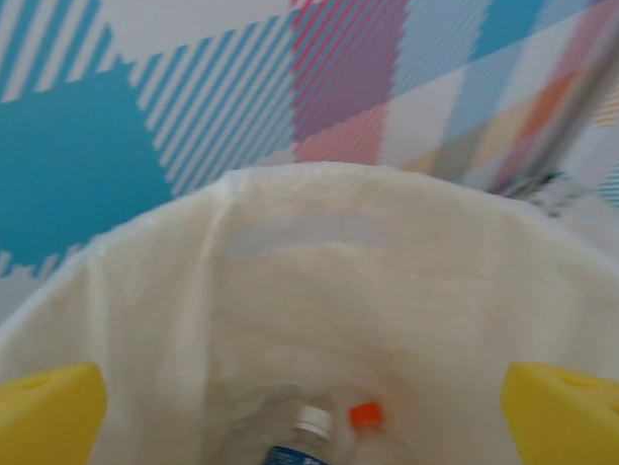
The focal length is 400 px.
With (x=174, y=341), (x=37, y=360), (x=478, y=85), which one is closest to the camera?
(x=37, y=360)

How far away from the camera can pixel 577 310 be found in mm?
164

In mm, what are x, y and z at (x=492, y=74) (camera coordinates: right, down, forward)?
(168, -145, 366)

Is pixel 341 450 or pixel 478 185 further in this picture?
pixel 478 185

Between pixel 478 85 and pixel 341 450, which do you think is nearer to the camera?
pixel 341 450

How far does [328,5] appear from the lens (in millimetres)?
208

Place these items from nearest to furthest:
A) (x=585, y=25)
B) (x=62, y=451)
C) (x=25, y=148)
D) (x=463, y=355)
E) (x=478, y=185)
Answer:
(x=62, y=451), (x=25, y=148), (x=463, y=355), (x=585, y=25), (x=478, y=185)

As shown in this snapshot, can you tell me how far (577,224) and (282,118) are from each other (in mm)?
495

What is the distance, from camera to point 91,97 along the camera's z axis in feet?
0.551

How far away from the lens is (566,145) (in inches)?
23.23

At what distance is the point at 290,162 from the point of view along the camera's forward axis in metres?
0.277

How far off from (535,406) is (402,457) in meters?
0.276

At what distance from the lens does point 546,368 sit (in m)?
0.086

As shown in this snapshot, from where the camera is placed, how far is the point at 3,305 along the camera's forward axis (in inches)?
8.33

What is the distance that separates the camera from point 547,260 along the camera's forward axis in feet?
0.553

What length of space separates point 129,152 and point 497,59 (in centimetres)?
32.0

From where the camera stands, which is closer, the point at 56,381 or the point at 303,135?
the point at 56,381

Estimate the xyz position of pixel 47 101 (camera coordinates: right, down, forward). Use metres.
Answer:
(-0.107, -0.053, 0.158)

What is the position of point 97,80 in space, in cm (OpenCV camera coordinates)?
(-9.0, -6.4, 16.5)

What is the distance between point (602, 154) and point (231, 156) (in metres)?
0.568

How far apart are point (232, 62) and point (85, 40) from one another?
67 millimetres

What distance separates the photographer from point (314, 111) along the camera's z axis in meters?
0.257

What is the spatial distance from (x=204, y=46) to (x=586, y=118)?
1.867 feet
